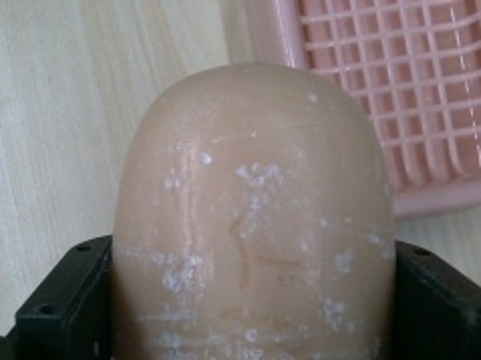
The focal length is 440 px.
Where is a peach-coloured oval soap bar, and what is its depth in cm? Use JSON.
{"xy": [252, 270], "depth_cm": 6.9}
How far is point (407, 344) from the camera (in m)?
0.08
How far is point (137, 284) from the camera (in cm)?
7.5
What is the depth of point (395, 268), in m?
0.08
